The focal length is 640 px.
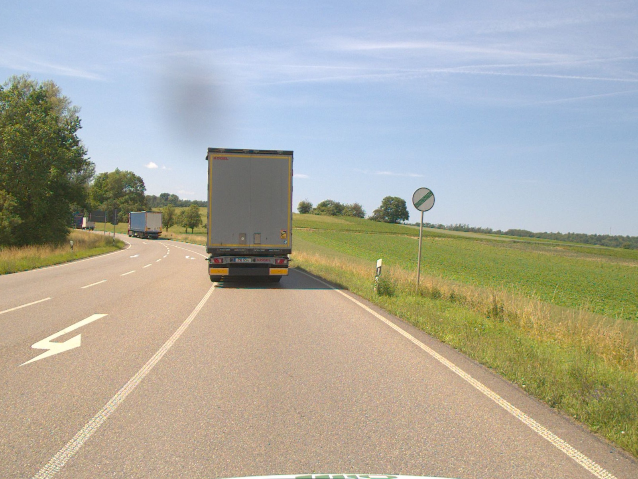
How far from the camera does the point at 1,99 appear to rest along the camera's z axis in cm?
5027

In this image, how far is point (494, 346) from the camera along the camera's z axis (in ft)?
29.1

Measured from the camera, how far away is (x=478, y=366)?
797 centimetres

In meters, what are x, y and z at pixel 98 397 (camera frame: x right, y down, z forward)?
(-2.11, 1.44, 6.15)

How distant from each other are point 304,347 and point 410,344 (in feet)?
5.27

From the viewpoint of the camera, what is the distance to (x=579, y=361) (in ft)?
25.4

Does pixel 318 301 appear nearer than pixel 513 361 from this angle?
No

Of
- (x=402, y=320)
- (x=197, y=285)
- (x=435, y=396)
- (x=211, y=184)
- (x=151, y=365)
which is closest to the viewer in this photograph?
(x=435, y=396)

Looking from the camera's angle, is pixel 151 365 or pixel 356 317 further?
pixel 356 317

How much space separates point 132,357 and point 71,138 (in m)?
51.8

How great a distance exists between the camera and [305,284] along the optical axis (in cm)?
2092

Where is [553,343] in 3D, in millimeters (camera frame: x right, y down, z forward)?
(3670, 1550, 10140)

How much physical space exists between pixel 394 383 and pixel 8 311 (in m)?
8.79

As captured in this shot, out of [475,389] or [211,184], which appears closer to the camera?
[475,389]

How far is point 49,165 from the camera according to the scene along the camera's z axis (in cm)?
5357

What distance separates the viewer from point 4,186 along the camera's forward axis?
48.8 m

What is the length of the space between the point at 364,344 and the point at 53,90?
218 ft

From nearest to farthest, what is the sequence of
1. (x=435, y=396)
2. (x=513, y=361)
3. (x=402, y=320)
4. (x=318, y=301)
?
(x=435, y=396) < (x=513, y=361) < (x=402, y=320) < (x=318, y=301)

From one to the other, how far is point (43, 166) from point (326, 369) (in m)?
50.0

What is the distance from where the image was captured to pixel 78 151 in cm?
5791

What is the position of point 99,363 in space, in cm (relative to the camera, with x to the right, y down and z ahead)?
(-264, 141, 770)

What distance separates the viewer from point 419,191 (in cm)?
1665

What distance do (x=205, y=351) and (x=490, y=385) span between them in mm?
3749
